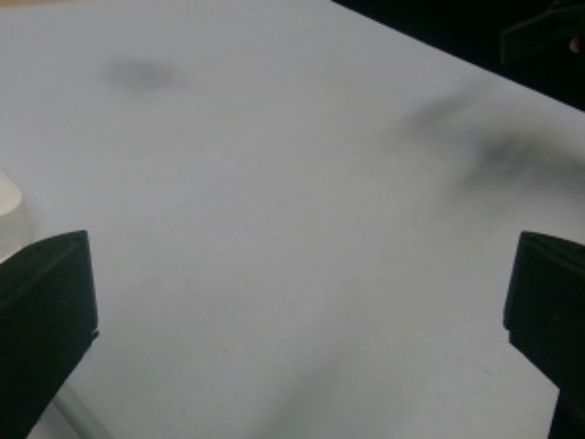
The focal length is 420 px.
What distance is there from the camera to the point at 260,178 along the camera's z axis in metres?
0.28

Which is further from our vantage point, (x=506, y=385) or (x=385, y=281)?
(x=385, y=281)

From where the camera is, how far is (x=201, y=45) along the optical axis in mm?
398

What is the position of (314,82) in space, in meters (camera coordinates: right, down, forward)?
(0.020, -0.128, 0.399)

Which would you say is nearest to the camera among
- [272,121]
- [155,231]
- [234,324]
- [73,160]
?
[234,324]

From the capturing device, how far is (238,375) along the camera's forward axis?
175 millimetres

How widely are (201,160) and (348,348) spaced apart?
0.15 meters

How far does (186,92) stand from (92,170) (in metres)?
0.12

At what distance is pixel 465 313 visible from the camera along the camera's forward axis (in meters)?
0.23

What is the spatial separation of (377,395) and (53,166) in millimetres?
211

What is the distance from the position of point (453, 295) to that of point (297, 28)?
0.38 m

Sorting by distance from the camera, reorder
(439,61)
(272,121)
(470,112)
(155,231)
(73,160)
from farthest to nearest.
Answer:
1. (439,61)
2. (470,112)
3. (272,121)
4. (73,160)
5. (155,231)

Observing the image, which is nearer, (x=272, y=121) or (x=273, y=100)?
(x=272, y=121)

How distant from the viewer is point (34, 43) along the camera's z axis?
0.33 metres

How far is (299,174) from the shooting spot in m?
0.29

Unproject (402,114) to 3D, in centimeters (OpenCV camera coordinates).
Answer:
(10.1, -9.7, 39.7)

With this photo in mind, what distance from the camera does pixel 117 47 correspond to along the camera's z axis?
356mm

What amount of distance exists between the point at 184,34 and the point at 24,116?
197mm

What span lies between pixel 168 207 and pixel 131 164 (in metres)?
0.04

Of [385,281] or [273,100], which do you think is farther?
[273,100]

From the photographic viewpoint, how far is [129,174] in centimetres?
24.8

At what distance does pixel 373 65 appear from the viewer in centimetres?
46.6

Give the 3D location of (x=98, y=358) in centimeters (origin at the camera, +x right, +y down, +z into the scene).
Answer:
(-7.8, 5.6, 16.4)
